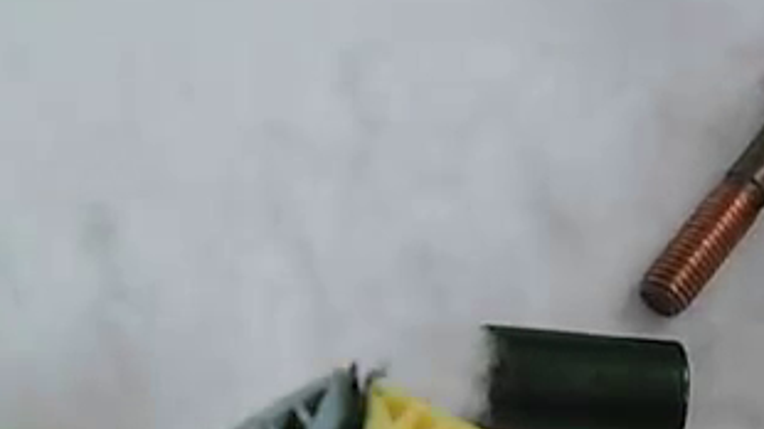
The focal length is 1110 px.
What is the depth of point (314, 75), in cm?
22.4
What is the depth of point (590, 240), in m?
0.207
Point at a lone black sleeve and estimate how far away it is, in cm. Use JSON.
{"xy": [582, 385], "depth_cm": 17.7}
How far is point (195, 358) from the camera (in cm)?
19.2
